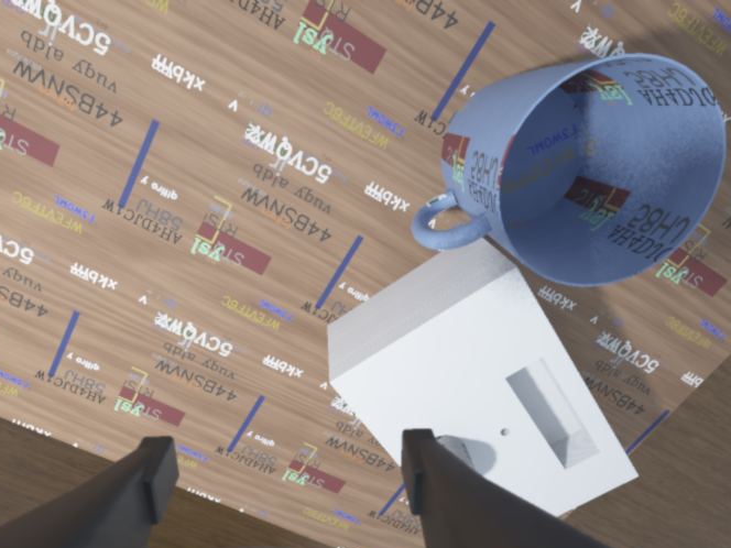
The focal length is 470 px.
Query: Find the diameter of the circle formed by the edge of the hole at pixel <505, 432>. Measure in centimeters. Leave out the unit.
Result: 0.6
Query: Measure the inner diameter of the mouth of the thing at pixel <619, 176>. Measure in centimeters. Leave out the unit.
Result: 9.6
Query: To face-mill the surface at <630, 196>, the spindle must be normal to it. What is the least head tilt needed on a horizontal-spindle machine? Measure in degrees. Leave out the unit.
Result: 1
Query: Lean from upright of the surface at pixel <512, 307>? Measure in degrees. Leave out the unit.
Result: 90
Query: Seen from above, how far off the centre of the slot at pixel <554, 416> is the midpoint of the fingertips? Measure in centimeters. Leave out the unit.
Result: 18.5
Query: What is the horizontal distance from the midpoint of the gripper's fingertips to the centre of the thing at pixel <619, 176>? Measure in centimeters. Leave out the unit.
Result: 14.2
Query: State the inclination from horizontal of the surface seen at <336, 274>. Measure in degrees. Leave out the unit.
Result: 0
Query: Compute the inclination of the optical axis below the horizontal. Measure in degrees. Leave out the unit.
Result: 70
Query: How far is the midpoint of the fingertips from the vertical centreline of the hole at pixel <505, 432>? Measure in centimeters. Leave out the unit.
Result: 16.9
